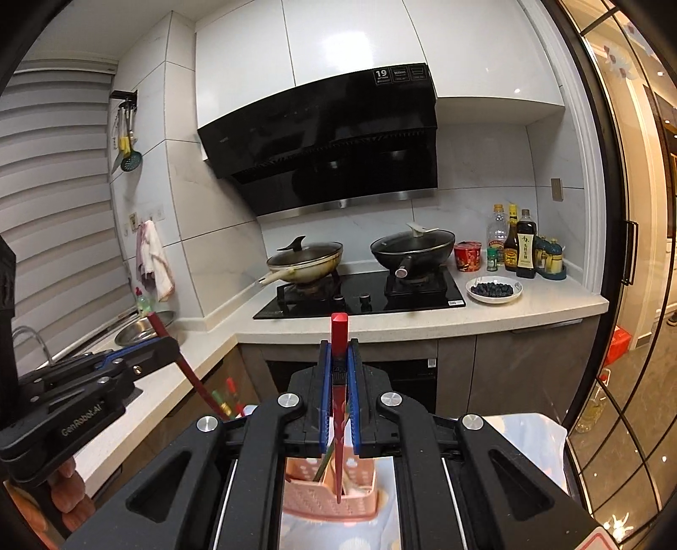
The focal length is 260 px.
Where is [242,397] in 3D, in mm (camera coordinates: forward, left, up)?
(875, 366, -426)

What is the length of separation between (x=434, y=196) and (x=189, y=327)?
120.4 centimetres

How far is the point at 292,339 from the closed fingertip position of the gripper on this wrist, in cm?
71.4

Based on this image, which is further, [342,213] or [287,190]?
[342,213]

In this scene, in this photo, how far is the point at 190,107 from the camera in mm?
777

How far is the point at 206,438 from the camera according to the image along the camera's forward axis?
55 mm

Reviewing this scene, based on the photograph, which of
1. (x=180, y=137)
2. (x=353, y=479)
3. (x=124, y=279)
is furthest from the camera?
(x=124, y=279)

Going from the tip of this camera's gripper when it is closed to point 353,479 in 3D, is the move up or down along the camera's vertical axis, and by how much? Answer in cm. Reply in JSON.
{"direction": "down", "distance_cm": 25.5}

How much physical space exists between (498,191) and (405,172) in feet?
1.554

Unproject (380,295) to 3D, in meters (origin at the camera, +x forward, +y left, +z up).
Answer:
(0.951, -0.148, -0.042)

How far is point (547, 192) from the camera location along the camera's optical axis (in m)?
0.851

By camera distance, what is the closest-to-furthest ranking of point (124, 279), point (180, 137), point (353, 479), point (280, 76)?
point (353, 479) < point (280, 76) < point (180, 137) < point (124, 279)

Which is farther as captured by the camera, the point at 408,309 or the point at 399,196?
the point at 399,196

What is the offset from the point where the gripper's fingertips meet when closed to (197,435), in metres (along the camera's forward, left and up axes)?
(-0.074, 0.040, -0.005)

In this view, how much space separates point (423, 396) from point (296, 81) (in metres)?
1.177

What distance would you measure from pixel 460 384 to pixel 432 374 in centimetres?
11.4

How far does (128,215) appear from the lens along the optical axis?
84.5cm

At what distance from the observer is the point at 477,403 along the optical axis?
0.763m

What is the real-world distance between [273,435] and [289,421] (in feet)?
0.037

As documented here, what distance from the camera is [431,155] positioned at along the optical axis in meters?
0.906

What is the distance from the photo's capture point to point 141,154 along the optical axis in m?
0.729

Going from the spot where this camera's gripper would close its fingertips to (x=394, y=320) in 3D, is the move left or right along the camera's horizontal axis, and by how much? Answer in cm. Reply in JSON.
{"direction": "right", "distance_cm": 16.1}

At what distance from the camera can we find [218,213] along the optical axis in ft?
3.348

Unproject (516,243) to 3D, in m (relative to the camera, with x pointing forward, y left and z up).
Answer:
(0.877, -0.710, 0.167)

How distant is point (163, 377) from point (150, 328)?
28.6cm

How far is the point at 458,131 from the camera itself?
97.4cm
